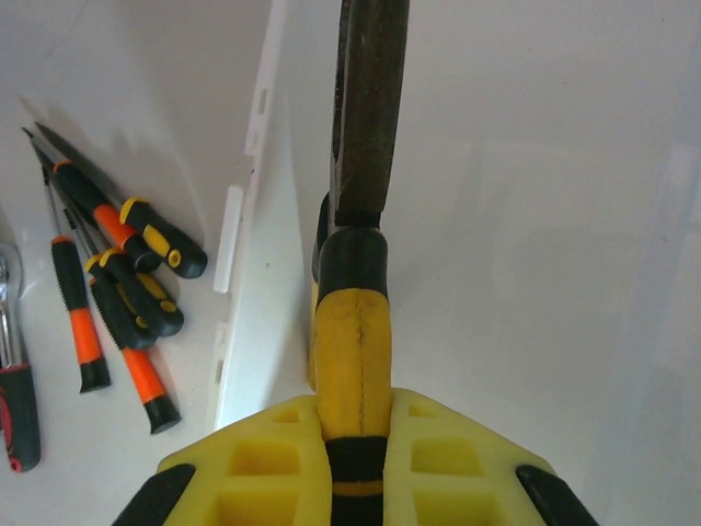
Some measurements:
Can you tell if the spot at pixel x=623, y=320 is closer to the camera than the pliers @ x=367, y=110? (Y/N) N
Can you tell if the spot at pixel x=504, y=321 is closer to the camera than the spot at pixel x=347, y=384? (Y/N) N
Can you tell if the spot at pixel x=508, y=392 is closer to the camera than the spot at pixel x=238, y=437? (Y/N) N
Can you tell if the spot at pixel x=262, y=50 is closer to the camera than the spot at pixel x=624, y=80? (Y/N) N
how far is the pliers @ x=367, y=110 from the spot at pixel x=504, y=321 in real life
Give it in inches. Approximately 4.4 inches
Find the distance between the spot at pixel x=262, y=50 and the spot at pixel x=238, y=437. Give it in inches. Approximately 7.4 inches
Distance of the spot at pixel x=508, y=392 relative to the spot at pixel x=623, y=320? Give it in inches. Approximately 1.8 inches
Please determine how far apart the spot at pixel x=624, y=80 and the spot at pixel x=347, y=384 are. Give it in inches. Approximately 5.6 inches
